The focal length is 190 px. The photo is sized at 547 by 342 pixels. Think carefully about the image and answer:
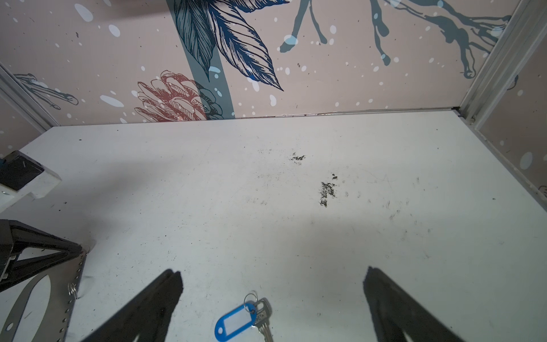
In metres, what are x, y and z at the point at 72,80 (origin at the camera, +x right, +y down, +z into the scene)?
(-0.561, -0.230, 0.536)

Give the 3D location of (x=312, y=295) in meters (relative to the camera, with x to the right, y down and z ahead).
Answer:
(0.047, 0.141, 0.226)

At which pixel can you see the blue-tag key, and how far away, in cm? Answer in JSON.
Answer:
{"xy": [236, 321], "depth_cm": 21.7}

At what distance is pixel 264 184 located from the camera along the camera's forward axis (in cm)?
34.8

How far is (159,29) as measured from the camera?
0.433 meters

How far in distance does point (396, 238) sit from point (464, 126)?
304mm

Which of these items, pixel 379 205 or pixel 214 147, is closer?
pixel 379 205

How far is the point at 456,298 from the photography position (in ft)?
0.684

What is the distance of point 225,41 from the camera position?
43.2 centimetres

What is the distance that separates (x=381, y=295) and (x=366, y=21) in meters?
0.453

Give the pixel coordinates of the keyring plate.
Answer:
(59,313)

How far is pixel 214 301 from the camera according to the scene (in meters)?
0.234

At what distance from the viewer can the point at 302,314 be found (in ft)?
0.707

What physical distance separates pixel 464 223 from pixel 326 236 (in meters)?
0.187

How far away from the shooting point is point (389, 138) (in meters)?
0.387

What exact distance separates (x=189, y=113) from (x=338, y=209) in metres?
0.483

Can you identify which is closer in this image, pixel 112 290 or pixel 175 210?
pixel 112 290

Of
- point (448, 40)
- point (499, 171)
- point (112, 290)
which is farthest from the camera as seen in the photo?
point (448, 40)

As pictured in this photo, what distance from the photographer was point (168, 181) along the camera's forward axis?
0.382 m
